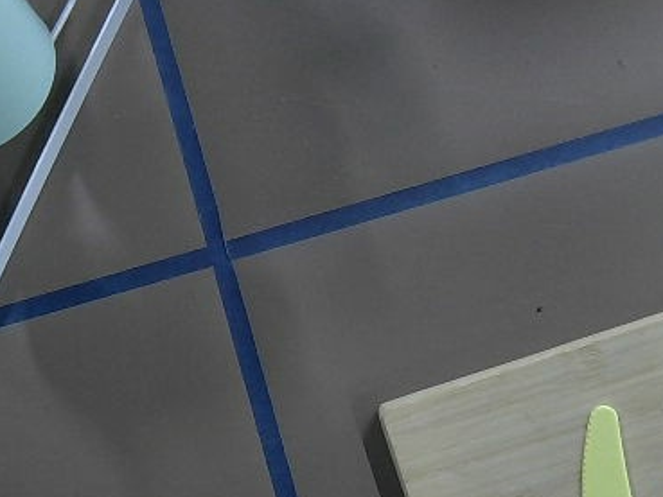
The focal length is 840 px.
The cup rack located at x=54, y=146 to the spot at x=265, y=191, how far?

Around 10.6 centimeters, point to point.

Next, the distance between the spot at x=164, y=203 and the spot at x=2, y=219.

8.0 centimeters or so.

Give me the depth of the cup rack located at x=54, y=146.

Roughly 40.5 centimeters.

